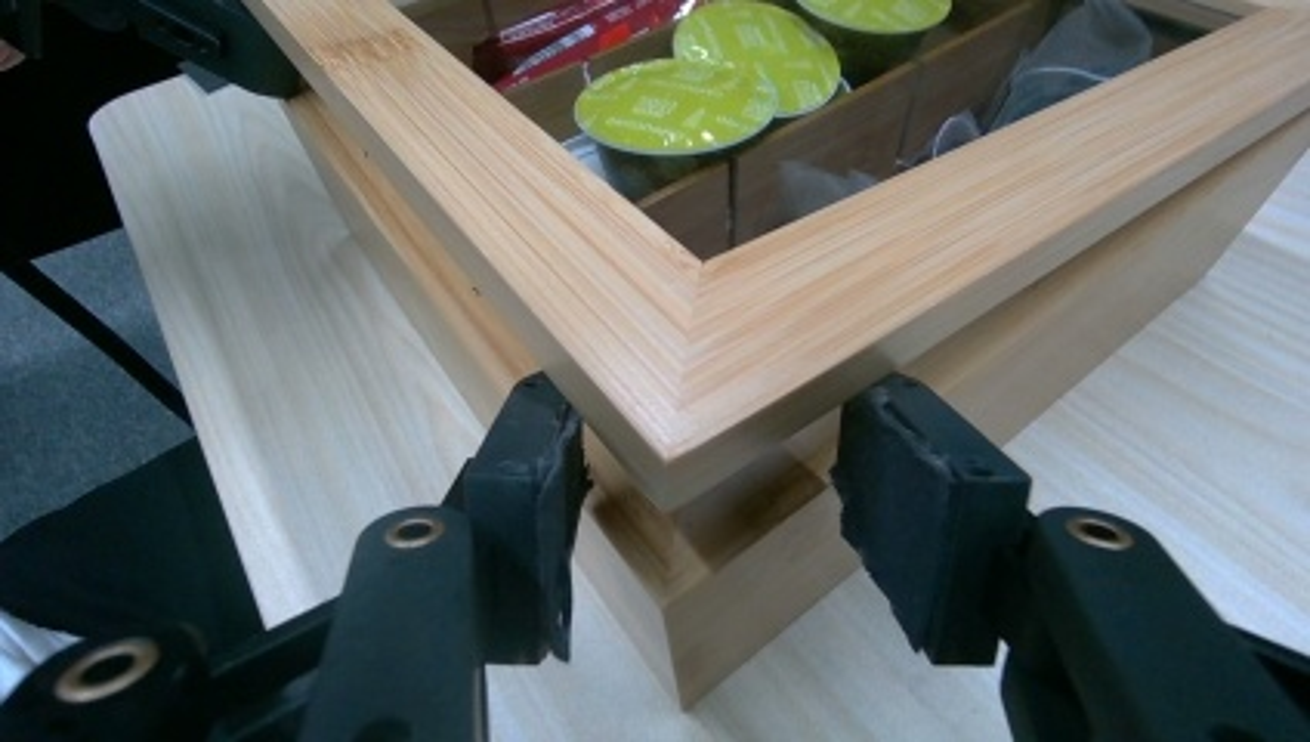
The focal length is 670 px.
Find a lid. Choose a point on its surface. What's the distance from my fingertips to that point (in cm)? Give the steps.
Where the fingertips would meet: pixel (707, 409), depth ≈ 11.2 cm
Lid: pixel (671, 106), depth ≈ 17.2 cm
Forward = object depth − fingertip depth = 17.2 − 11.2 = 6.0 cm
Right of the fingertips ≈ -0.4 cm
Down from the fingertips ≈ -7.4 cm
Total distance = √(forward² + right² + down²) = √(6.0² + (-0.4)² + (-7.4)²) = 9.5 cm
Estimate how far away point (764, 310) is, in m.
0.082
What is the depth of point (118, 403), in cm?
110.7
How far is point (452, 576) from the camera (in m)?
0.062
